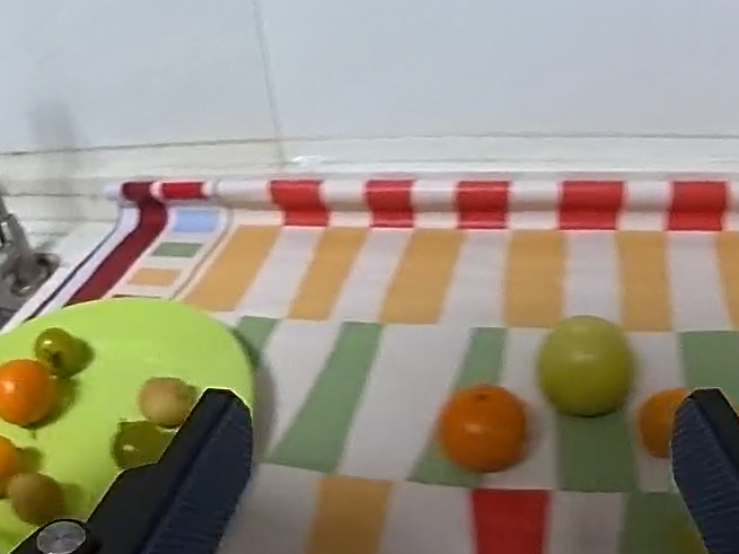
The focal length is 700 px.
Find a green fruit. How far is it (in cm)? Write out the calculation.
Pixel: (586, 359)
Opposite edges: (586, 315), (586, 415)
Span in pixels = 415 - 315 = 100 px
Real span ≈ 4.9 cm
Distance = focal length * real span / span in pixels = 700 * 4.9 / 100 = 34.3 cm
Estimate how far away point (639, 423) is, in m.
0.305
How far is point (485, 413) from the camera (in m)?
0.297
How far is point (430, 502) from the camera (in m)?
0.290
